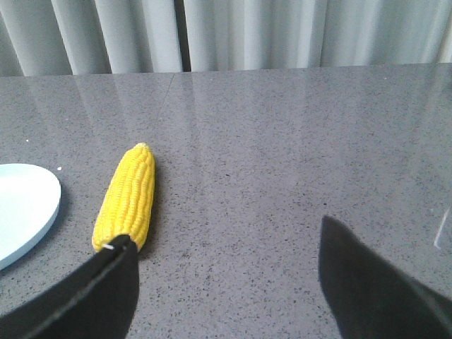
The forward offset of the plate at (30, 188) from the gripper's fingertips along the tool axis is 29.6 cm.
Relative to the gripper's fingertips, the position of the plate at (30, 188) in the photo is higher.
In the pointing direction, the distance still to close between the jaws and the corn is 20.0 cm.
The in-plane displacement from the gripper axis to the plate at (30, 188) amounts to 24.5 cm left and 11.4 cm down.
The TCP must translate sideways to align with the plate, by 24.5 cm left.
